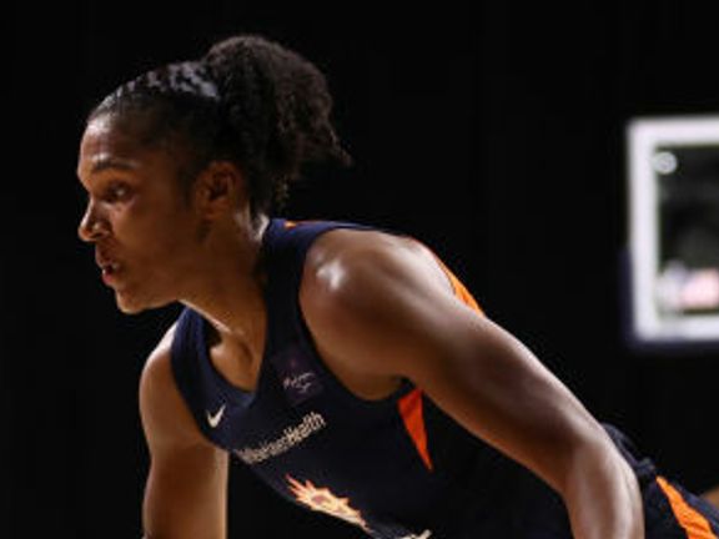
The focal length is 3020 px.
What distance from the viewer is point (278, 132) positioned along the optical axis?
3918mm

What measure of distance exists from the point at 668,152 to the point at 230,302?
7.31 m

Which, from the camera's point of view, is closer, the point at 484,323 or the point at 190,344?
the point at 484,323

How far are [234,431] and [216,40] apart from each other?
7233 mm

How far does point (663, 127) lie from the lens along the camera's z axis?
1107 cm

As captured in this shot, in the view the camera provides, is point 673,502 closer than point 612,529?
No

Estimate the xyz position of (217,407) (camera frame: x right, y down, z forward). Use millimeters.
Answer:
(-190, 185, 4039)

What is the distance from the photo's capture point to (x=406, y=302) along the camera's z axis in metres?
3.38

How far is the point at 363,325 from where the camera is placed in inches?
134

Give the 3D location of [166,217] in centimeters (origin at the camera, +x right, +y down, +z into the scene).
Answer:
(-24, -7, 382)

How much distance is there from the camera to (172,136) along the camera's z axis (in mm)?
3791

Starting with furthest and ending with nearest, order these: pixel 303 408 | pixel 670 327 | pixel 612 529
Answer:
pixel 670 327
pixel 303 408
pixel 612 529

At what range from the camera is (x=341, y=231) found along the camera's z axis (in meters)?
3.74

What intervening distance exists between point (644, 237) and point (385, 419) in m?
7.43

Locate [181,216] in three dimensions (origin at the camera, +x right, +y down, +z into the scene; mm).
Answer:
(-226, -67, 3834)

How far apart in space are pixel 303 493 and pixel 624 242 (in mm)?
7102

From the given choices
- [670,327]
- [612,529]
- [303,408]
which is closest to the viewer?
[612,529]

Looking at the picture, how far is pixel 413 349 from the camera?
3330mm

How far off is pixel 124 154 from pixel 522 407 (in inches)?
30.0

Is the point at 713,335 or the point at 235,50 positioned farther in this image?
the point at 713,335

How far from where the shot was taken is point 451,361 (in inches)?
129

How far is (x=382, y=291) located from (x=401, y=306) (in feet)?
0.14

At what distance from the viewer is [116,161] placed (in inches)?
148
